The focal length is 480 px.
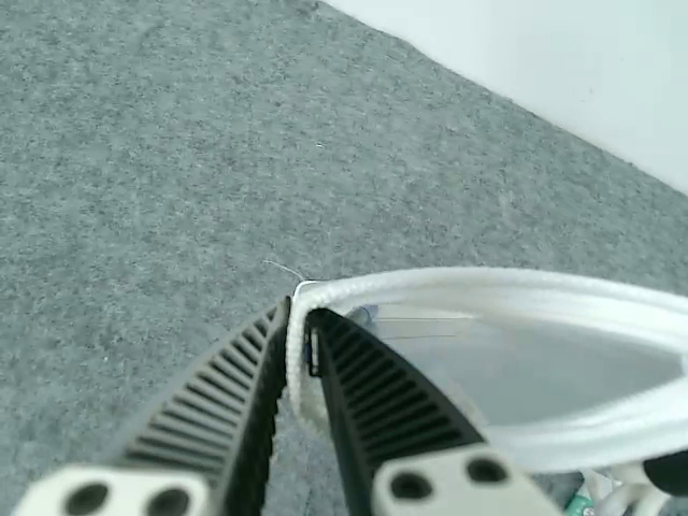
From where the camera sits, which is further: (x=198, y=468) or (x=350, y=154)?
(x=350, y=154)

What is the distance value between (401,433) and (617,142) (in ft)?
1.608

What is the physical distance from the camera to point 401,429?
88mm

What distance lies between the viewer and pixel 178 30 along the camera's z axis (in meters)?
0.405

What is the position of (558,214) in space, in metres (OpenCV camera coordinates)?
(0.188, -0.044, 0.425)

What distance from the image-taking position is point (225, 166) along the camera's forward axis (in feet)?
1.173

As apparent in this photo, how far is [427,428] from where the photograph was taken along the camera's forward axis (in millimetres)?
87

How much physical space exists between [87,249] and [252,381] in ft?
0.821

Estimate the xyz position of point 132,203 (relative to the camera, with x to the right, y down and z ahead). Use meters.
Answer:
(-0.141, -0.041, 0.326)

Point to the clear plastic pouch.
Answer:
[505, 355]

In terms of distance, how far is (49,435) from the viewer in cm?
25.9

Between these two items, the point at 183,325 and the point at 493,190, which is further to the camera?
the point at 493,190

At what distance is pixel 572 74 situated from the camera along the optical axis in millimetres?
440

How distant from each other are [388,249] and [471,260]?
69 millimetres

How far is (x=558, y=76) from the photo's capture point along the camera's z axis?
1.467 ft

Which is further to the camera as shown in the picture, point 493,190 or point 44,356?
point 493,190

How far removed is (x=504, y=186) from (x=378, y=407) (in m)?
0.367

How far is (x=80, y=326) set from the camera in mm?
285
